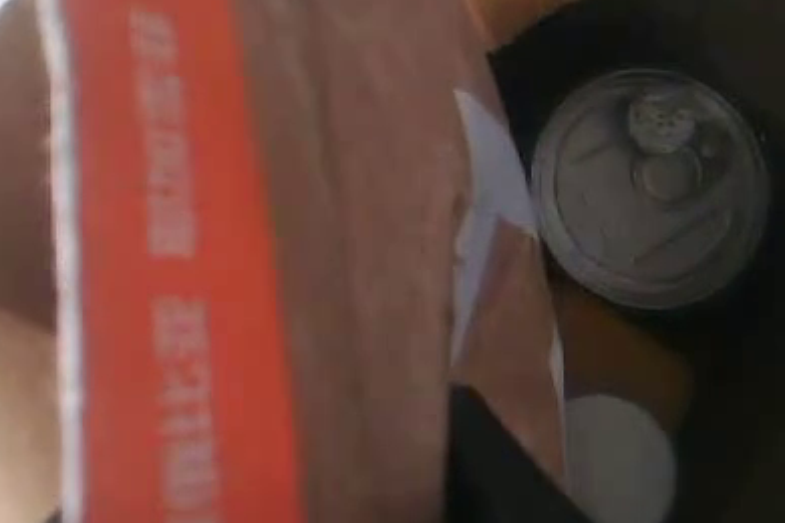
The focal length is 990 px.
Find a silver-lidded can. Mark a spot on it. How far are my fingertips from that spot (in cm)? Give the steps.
Where the fingertips would meet: at (318, 456), depth ≈ 12.0 cm
Silver-lidded can: at (651, 171), depth ≈ 27.9 cm
Ahead = object depth - fingertip depth = 27.9 - 12.0 = 15.9 cm
Right of the fingertips ≈ 9.6 cm
Down from the fingertips ≈ -3.8 cm
Distance = √(ahead² + right² + down²) = √(15.9² + 9.6² + (-3.8)²) = 19.0 cm
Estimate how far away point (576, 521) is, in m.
0.085
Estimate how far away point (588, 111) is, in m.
0.280
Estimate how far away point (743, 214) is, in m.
0.283
